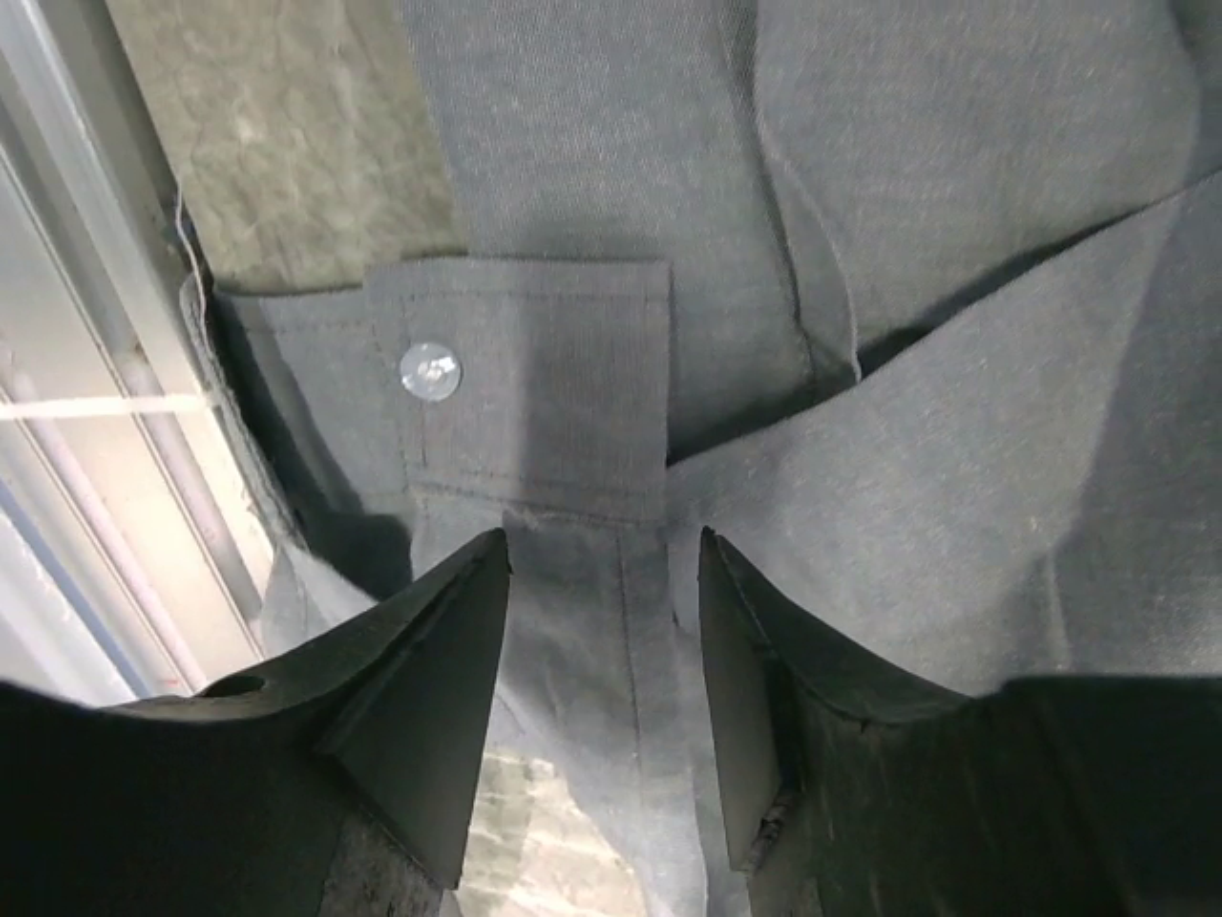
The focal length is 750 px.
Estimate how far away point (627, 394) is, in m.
0.15
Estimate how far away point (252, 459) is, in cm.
17.5
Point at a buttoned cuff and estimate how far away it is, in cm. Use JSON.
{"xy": [554, 348], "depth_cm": 14.7}
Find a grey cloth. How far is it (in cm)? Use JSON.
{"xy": [846, 176], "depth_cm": 12.6}
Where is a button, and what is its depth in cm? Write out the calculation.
Position in the image: (430, 371)
Edge pixels: (403, 357), (457, 385)
Span in the image = √((457 − 403)² + (385 − 357)²) = 61 px
True span ≈ 1.2 cm
Distance from the camera = focal length × true span ÷ span in the image = 750 × 1.2 ÷ 61 = 14.8 cm
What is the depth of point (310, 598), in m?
0.20
